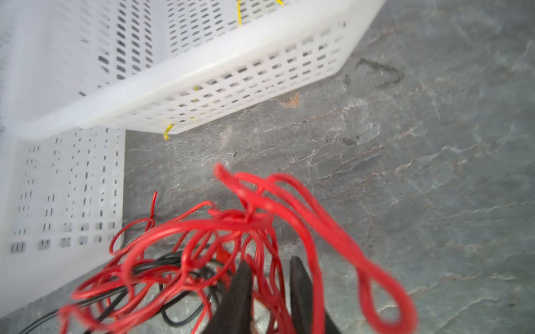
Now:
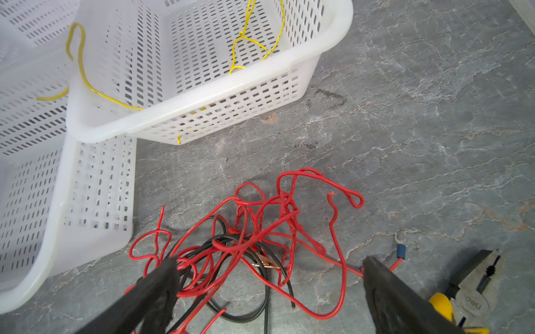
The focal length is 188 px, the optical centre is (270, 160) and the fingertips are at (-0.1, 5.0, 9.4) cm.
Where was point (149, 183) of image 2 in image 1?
[141, 180]
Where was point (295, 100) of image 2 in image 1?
[329, 75]
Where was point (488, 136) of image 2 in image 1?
out of view
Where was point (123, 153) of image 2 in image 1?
[105, 143]
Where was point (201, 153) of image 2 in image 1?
[202, 145]
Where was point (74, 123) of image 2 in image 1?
[12, 107]
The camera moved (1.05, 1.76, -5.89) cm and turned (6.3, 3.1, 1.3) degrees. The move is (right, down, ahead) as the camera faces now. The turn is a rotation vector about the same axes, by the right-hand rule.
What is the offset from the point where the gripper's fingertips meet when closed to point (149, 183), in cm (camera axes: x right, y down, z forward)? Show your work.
In image 1: (141, 180)
Lens distortion: small
Corrected for the turn = (141, 180) rotated by (-6.3, -3.1, -1.3) degrees = (123, 206)
Shift in x = 123 - 149 = -26 px
Pixels from centre = 123 - 270 = -147 px
Depth = (focal length · move right - pixels from centre · move ahead) / shift = (188 · 1.05 - (-147) · (-5.89)) / (-26) = (197.4 - 865.83) / (-26) = -668.43 / (-26) = 25.7 cm
Right of the camera ≈ -16.6 cm
Down from the camera ≈ 2.9 cm
Offset = (right, down, depth) - fingertips = (-16.6, 2.9, 25.7) - (-0.1, 5.0, 9.4) = (-16.5, -2.1, 16.3) cm
If I closed now, would that point be between the fingertips? no
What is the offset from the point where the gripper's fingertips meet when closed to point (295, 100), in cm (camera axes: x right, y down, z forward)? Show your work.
In image 1: (329, 75)
Lens distortion: small
Corrected for the turn = (329, 75) rotated by (-6.3, -3.1, -1.3) degrees = (314, 99)
Shift in x = 314 - 295 = 19 px
Pixels from centre = 314 - 270 = 44 px
Depth = (focal length · move right - pixels from centre · move ahead) / shift = (188 · 1.05 - 44 · (-5.89)) / 19 = (197.4 - (-259.16)) / 19 = 456.56 / 19 = 24.0 cm
Right of the camera ≈ 3.2 cm
Down from the camera ≈ -7.2 cm
Offset = (right, down, depth) - fingertips = (3.2, -7.2, 24.0) - (-0.1, 5.0, 9.4) = (3.3, -12.2, 14.6) cm
If I closed now, would that point be between the fingertips? no
